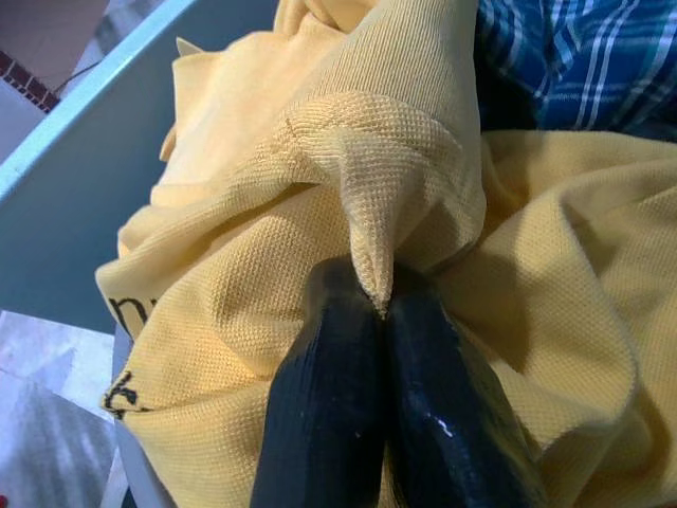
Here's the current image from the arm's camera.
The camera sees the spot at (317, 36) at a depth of 163 mm.
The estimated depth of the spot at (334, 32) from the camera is 160 mm.
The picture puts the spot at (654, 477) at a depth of 93 mm.
